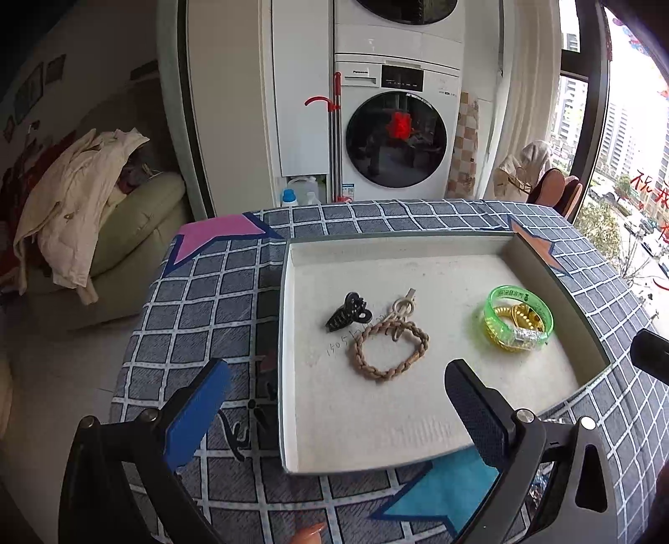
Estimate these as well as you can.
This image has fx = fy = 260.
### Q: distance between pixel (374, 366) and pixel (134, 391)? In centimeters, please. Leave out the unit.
21.2

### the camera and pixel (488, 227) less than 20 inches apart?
Yes.

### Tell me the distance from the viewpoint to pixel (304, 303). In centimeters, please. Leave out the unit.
23.7

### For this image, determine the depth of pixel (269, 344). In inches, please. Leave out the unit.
8.1

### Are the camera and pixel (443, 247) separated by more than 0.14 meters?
Yes.

